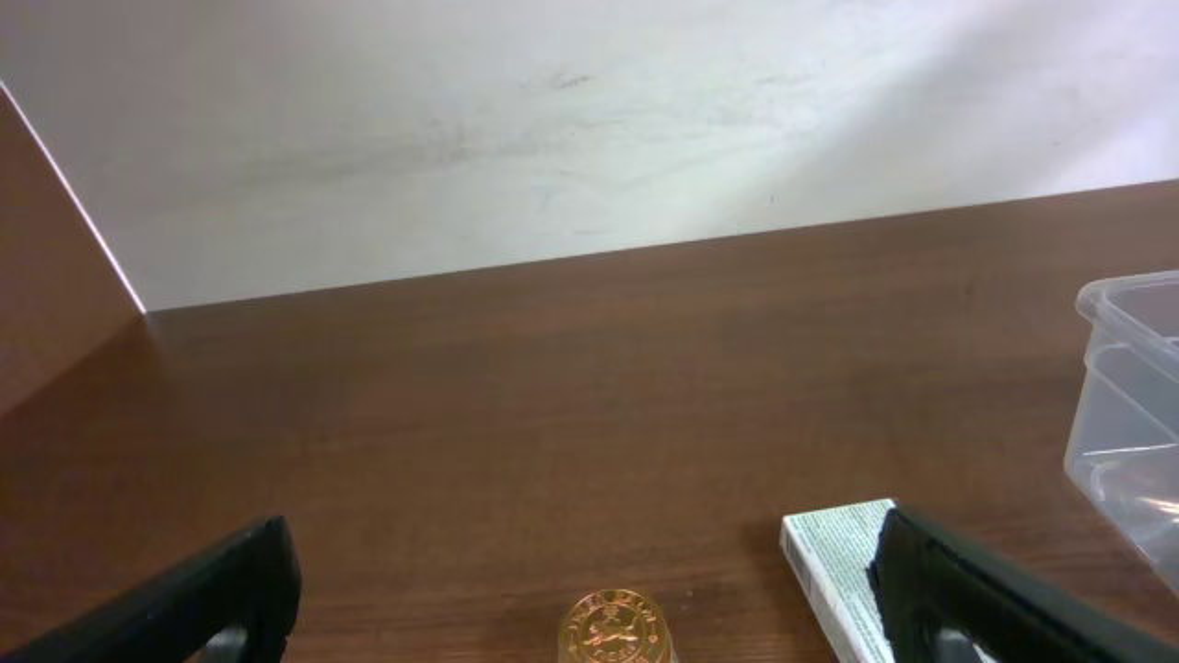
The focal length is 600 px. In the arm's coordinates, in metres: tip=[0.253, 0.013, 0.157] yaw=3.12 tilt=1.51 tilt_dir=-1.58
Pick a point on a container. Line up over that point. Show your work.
Container: pixel (1124, 442)
Going straight down, the gripper lands: below the image
Offset right in the image ≈ 0.214 m
Offset up in the image ≈ 0.131 m
Image right, in the arm's axes = (cos(yaw), sin(yaw)) = (cos(3.12), sin(3.12)) = (-1.000, 0.022)
Image up, in the arm's axes = (-sin(yaw), cos(yaw)) = (-0.022, -1.000)
Move = offset right × image right + offset up × image up = 0.214 × (-1.000, 0.022) + 0.131 × (-0.022, -1.000) = (-0.217, -0.126) m
Goal = tip + move = (0.253, 0.013) + (-0.217, -0.126) = (0.036, -0.113) m
Length of the move = √((-0.217)² + (-0.126)²) = 0.251 m
Lined up before moving (within 0.02 m)? 0.251 ≥ 0.02, so no
